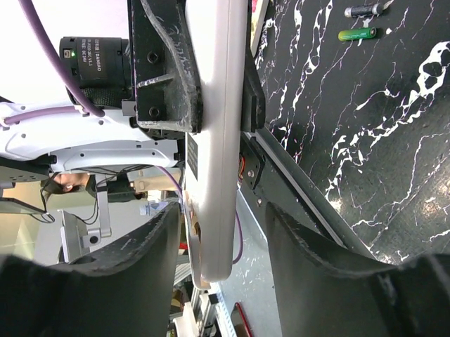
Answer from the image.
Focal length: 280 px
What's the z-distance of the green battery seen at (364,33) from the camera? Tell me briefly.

I'd say 27.7 cm.

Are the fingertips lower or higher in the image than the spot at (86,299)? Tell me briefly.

The fingertips are higher in the image.

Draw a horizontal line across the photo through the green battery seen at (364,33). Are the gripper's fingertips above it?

No.

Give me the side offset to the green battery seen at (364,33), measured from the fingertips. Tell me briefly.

Roughly 14.2 cm right.

